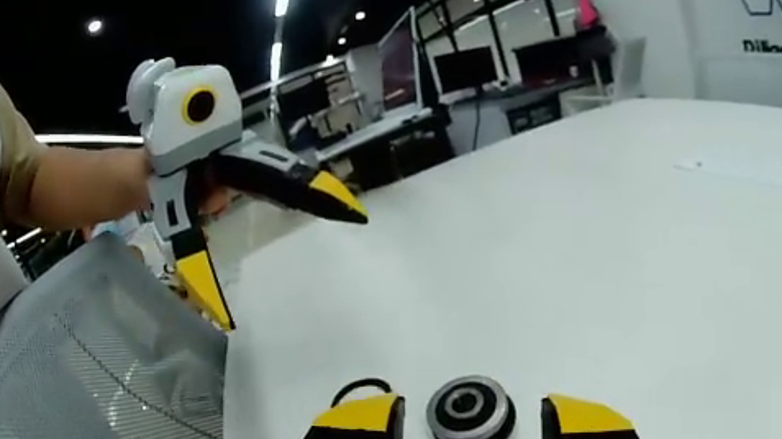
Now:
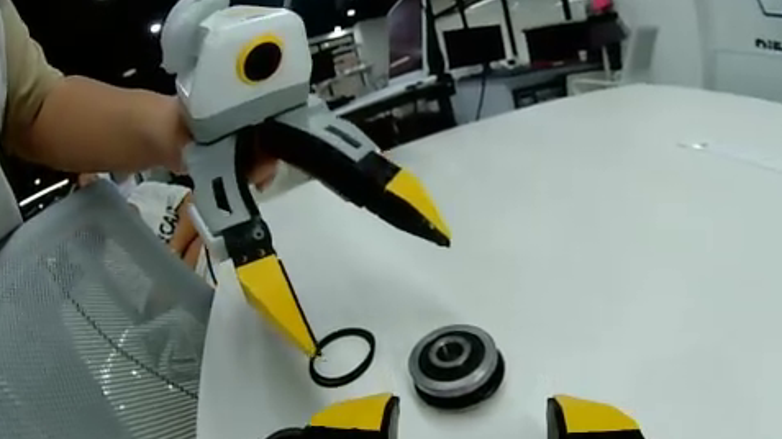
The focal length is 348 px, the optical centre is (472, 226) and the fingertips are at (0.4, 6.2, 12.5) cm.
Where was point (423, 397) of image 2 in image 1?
out of view
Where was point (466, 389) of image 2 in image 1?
[479, 437]
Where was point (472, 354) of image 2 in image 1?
[485, 405]
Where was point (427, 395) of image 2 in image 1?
out of view
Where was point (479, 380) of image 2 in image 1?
[492, 429]
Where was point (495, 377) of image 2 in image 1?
[507, 425]
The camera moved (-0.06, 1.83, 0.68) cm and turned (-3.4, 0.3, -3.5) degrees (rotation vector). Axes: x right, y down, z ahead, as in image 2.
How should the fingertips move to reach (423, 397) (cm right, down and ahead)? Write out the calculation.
Same point in image 1: out of view, so can't triangulate
Depth ≈ 14.7 cm
Right of the camera ≈ -2.3 cm
Down from the camera ≈ 8.0 cm
From the fingertips = (right, down, depth) - fingertips = (-2.3, 8.0, 14.7) - (0.4, 6.2, 12.5) = (-2.7, 1.8, 2.2) cm
Between the fingers? no
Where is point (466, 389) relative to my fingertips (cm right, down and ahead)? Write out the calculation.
Same point in image 1: (479, 437)
Lens distortion: too large to triangulate
Depth ≈ 13.7 cm
Right of the camera ≈ -0.3 cm
Down from the camera ≈ 7.0 cm
From the fingertips = (right, down, depth) - fingertips = (-0.3, 7.0, 13.7) - (0.4, 6.2, 12.5) = (-0.7, 0.8, 1.2) cm
Between the fingers? maybe
